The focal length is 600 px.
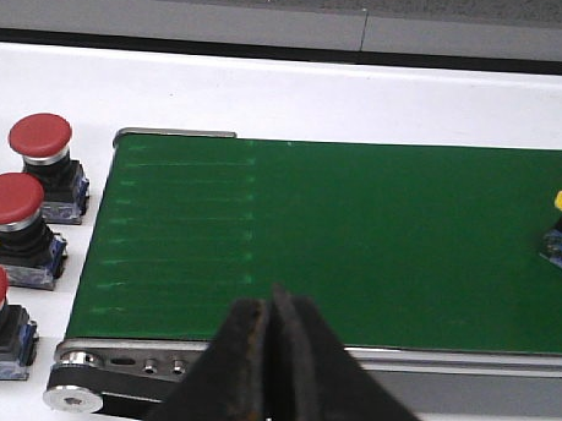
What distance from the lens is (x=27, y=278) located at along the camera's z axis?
375 millimetres

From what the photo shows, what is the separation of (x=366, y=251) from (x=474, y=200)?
3.19 inches

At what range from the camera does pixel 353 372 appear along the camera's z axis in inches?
3.39

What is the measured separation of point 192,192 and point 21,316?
0.117 meters

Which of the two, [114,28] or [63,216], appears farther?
[114,28]

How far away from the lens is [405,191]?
368mm

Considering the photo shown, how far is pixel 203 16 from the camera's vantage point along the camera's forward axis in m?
0.537

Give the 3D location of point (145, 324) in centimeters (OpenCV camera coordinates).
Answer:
(-6.7, 5.6, 29.7)

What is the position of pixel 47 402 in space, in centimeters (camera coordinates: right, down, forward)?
(-10.9, 8.9, 28.0)

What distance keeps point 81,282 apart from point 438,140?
318 mm

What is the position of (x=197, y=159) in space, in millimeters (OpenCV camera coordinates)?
(-52, -32, 374)

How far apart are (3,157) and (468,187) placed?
34.1 cm

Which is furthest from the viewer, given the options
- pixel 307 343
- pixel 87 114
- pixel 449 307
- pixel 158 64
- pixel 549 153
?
pixel 158 64

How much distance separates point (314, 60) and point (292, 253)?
291 millimetres

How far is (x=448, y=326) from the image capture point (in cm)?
30.8

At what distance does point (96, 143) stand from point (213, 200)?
167 mm

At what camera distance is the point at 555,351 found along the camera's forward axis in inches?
11.91

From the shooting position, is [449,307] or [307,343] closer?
[307,343]

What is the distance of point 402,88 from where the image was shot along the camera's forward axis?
54.6cm

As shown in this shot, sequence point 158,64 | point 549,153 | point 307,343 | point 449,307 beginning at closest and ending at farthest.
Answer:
point 307,343, point 449,307, point 549,153, point 158,64

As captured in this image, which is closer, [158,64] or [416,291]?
[416,291]

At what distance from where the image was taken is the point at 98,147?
1.548 ft

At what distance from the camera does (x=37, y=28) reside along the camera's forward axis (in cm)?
55.4
